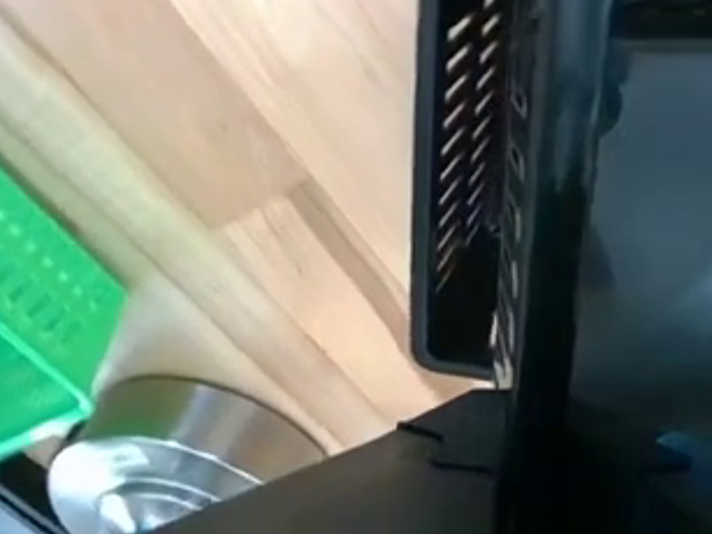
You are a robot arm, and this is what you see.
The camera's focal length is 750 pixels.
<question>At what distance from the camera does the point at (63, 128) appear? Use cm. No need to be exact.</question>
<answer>25</answer>
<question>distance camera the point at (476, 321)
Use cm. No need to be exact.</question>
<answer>17</answer>
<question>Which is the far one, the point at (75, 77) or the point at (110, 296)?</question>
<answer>point at (110, 296)</answer>
